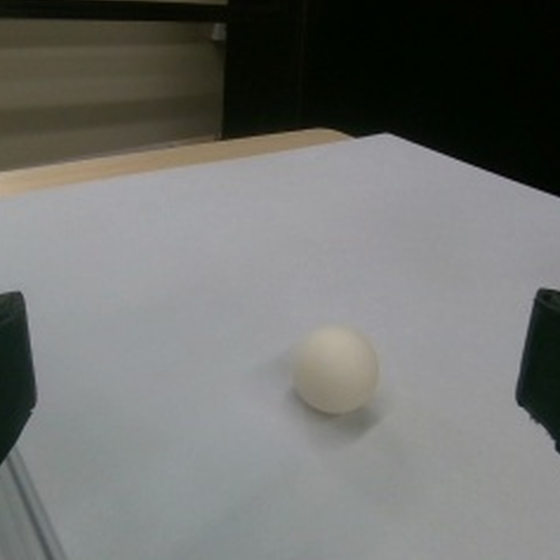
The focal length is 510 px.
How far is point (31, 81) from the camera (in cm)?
143.7
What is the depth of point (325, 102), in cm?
129.7
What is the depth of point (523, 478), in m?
0.22
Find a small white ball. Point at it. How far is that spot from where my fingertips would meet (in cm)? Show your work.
Where the fingertips would meet: pixel (267, 311), depth ≈ 11.4 cm
Small white ball: pixel (335, 375), depth ≈ 22.2 cm
Forward = object depth - fingertip depth = 22.2 - 11.4 = 10.8 cm
Right of the fingertips ≈ 3.9 cm
Down from the fingertips ≈ 3.5 cm
Straight-line distance = sqrt(forward^2 + right^2 + down^2) = sqrt(10.8^2 + 3.9^2 + 3.5^2) = 12.0 cm
